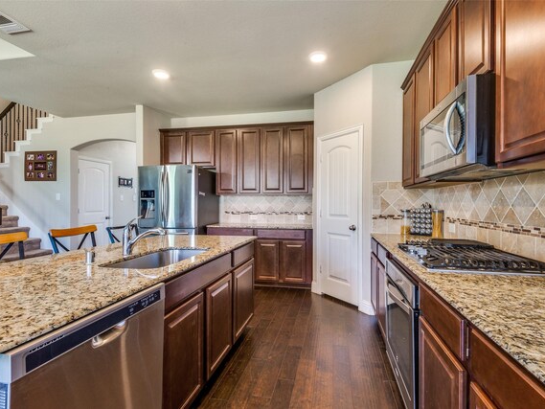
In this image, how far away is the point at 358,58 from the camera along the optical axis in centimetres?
282

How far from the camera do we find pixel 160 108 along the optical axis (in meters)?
4.42

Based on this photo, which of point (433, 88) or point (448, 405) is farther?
point (433, 88)

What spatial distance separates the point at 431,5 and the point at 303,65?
1.24 m

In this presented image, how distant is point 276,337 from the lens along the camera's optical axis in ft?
8.14

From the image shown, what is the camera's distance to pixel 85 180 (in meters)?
5.35

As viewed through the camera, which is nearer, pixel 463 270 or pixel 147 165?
pixel 463 270

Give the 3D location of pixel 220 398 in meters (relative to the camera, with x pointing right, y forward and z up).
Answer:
(-0.31, 1.73, -1.18)

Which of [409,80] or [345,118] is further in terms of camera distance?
[345,118]

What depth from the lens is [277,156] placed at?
13.5ft

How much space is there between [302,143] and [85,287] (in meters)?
3.35

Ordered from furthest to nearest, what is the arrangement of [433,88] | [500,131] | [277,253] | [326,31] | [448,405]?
1. [277,253]
2. [326,31]
3. [433,88]
4. [500,131]
5. [448,405]

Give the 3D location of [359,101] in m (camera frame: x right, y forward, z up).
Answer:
(0.96, 3.09, 1.13)

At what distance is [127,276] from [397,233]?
2.52 meters

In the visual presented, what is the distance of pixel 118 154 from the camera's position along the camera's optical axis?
6108 mm

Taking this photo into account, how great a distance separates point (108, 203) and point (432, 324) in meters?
6.25

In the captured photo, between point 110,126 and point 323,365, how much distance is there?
4.68 m

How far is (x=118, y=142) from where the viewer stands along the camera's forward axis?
20.0 ft

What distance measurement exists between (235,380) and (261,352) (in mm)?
369

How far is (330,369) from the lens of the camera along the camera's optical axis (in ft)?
6.59

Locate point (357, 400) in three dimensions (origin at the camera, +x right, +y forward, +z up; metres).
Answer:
(0.51, 1.69, -1.18)

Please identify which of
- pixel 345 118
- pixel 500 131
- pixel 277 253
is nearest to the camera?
pixel 500 131

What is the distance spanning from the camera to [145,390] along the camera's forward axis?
1.16 meters
